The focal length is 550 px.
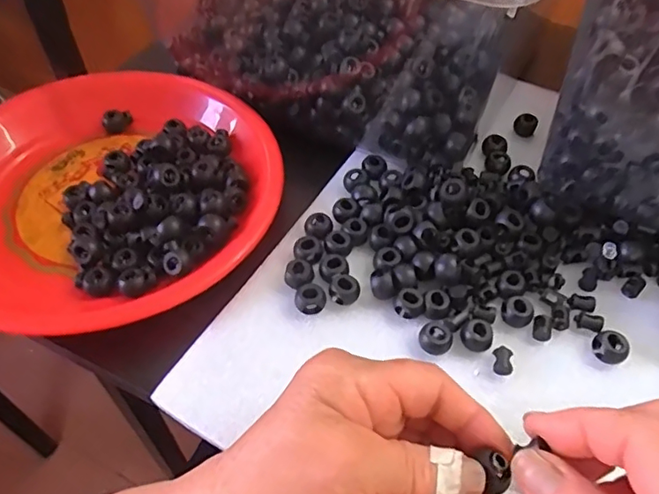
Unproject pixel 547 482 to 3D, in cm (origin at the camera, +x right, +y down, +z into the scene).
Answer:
(7.8, 8.5, 19.5)

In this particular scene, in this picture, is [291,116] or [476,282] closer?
[476,282]

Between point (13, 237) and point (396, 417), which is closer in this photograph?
point (396, 417)

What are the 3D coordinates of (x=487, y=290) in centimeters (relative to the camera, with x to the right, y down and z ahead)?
(9.2, 2.5, 31.7)

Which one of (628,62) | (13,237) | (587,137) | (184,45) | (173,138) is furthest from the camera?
(184,45)

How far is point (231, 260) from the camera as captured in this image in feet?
1.045

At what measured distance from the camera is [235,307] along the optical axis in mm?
315

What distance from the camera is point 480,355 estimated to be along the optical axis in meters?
0.298

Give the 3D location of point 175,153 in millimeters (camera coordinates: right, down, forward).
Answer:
(-107, -66, 381)

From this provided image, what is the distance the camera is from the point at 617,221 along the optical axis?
0.341 metres

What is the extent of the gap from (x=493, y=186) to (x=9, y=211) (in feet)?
1.070

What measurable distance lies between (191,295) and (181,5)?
0.326m

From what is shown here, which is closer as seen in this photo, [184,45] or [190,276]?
[190,276]

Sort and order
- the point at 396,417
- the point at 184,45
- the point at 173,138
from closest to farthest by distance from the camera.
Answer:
1. the point at 396,417
2. the point at 173,138
3. the point at 184,45

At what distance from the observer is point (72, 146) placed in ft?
1.338

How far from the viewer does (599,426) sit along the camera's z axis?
0.189 metres

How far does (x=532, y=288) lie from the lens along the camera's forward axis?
1.052 ft

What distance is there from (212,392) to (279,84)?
0.734ft

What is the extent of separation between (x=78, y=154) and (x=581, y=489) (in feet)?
1.232

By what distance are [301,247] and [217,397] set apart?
99 millimetres

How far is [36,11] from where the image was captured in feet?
2.156

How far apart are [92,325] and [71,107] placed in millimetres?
207

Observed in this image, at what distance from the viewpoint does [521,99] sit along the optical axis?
0.445 metres
